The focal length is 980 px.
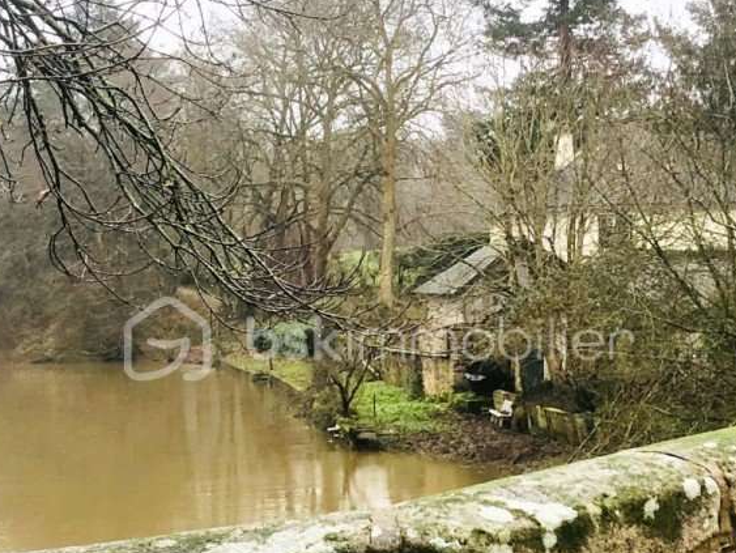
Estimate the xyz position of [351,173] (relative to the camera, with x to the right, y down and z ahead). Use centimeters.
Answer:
(-40, -241, 2331)

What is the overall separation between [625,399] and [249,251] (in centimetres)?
743

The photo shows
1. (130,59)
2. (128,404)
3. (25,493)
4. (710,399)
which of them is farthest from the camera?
(128,404)

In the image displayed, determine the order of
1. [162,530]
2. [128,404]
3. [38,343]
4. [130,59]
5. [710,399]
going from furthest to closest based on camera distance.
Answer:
[38,343]
[128,404]
[162,530]
[710,399]
[130,59]

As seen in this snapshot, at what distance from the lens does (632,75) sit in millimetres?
17045

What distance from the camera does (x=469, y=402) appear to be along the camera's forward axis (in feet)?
60.5

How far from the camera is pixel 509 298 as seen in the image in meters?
15.7

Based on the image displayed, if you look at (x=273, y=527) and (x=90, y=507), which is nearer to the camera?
(x=273, y=527)

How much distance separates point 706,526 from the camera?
77.2 inches

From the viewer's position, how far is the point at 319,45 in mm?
21288

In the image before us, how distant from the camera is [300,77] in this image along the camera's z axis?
70.0 ft

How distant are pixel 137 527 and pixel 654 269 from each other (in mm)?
7422

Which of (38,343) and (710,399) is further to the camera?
(38,343)

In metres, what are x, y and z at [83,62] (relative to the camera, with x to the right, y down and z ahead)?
(-1.19, -0.89, 4.18)

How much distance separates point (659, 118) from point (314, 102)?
38.6ft

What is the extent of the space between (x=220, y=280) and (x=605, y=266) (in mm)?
8478

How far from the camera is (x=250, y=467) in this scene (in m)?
16.3

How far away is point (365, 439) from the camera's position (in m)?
17.2

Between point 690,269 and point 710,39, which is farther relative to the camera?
point 710,39

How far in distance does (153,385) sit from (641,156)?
16259 millimetres

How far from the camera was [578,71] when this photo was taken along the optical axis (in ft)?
54.4

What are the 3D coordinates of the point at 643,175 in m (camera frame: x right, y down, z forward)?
(3.72, -1.35, 13.34)

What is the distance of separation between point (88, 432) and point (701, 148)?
13817 mm
